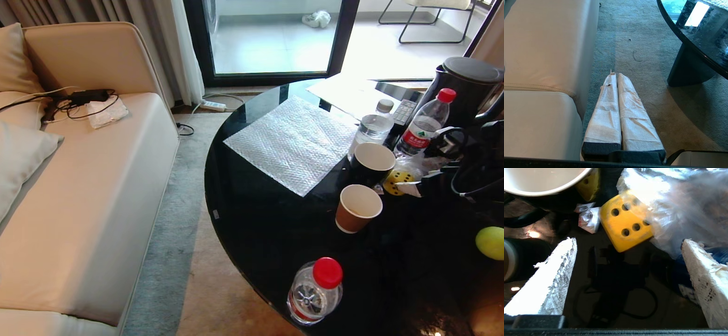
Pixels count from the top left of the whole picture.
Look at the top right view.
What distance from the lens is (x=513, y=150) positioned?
250 millimetres

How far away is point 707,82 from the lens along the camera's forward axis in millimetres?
907

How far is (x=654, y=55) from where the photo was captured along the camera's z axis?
0.994 meters

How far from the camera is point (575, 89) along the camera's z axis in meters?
0.359

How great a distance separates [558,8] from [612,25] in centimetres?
71.0

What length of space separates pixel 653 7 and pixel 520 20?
1131mm

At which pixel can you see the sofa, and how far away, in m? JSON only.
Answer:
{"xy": [541, 46], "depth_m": 0.383}

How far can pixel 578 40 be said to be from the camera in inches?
16.68

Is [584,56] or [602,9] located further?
[602,9]

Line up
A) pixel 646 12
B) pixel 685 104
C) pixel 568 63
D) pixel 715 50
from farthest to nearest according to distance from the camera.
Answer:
pixel 646 12 → pixel 685 104 → pixel 715 50 → pixel 568 63

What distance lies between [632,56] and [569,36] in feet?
2.010

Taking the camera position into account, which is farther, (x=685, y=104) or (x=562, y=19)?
(x=685, y=104)

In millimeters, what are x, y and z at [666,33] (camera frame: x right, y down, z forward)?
(357, -354, 1113)

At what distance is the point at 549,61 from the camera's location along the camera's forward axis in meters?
0.366

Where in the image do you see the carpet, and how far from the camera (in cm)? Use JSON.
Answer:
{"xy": [651, 58], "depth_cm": 98.0}

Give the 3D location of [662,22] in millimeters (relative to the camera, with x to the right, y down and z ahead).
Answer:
(347, -465, 1181)

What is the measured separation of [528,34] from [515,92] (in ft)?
0.567

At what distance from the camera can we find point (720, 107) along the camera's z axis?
83.2 centimetres

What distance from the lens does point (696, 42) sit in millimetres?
429
